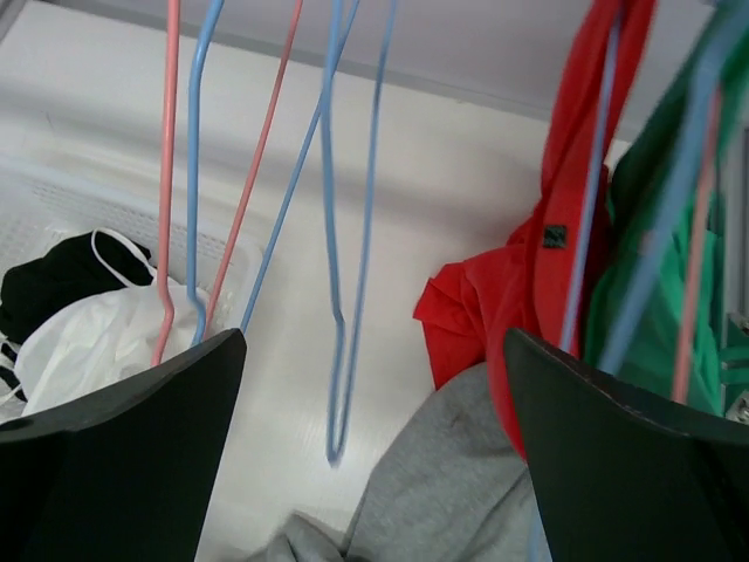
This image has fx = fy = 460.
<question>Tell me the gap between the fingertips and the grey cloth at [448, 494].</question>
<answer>399 mm.</answer>
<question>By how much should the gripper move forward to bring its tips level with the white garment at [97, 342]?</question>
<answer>The white garment at [97, 342]: 139 mm.</answer>
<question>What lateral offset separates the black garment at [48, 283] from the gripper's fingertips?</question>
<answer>Around 324 mm left.</answer>
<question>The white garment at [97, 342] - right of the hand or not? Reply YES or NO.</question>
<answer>NO.</answer>
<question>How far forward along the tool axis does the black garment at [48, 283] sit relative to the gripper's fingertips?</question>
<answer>Looks like 206 mm.</answer>
